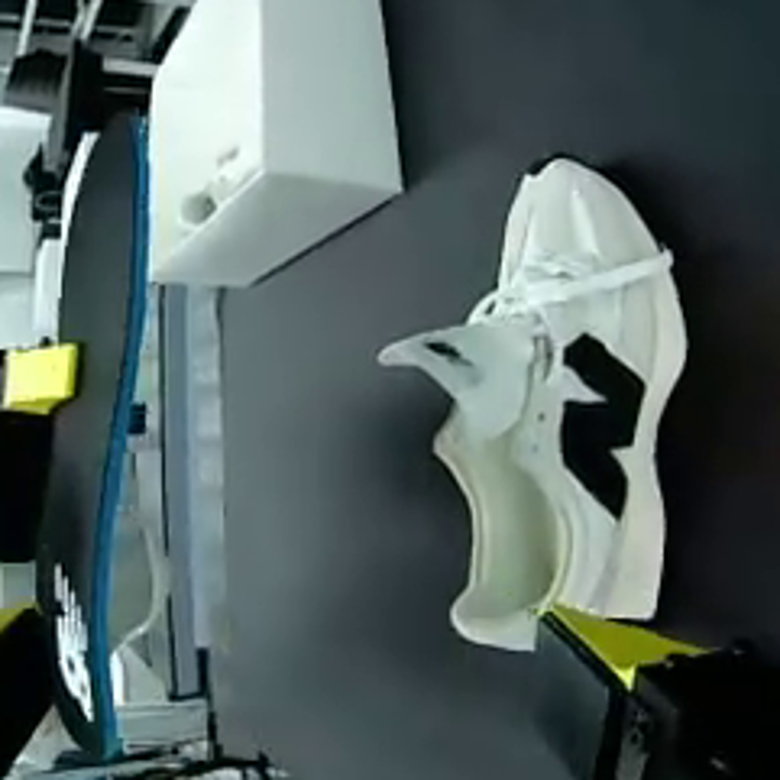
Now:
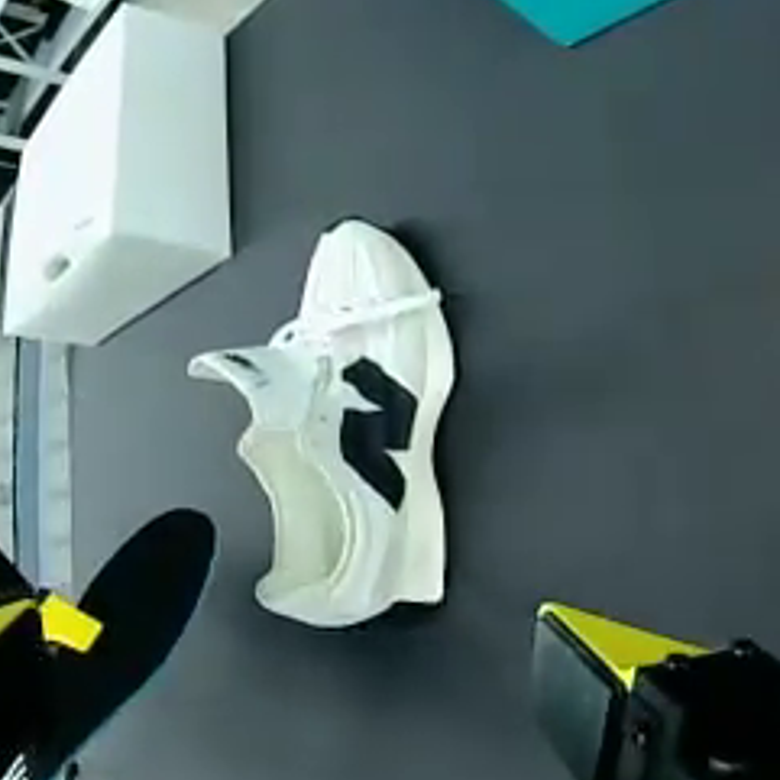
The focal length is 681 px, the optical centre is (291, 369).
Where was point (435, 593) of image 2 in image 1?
[649, 609]
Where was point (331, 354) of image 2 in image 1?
[548, 332]
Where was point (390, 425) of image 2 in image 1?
[614, 418]
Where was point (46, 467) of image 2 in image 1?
[196, 417]
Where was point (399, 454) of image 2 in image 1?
[623, 452]
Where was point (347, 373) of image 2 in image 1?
[567, 356]
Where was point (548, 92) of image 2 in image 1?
out of view
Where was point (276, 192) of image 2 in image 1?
[454, 116]
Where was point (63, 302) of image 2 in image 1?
[210, 245]
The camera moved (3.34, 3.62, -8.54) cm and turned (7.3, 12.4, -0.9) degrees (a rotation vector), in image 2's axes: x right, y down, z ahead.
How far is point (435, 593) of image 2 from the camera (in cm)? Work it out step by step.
Same point in image 1: (649, 609)
Lens distortion: too large to triangulate
Depth by eye: about 44.1 cm
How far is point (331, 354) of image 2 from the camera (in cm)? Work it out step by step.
Same point in image 1: (548, 332)
Lens distortion: too large to triangulate
Depth by eye: about 44.5 cm
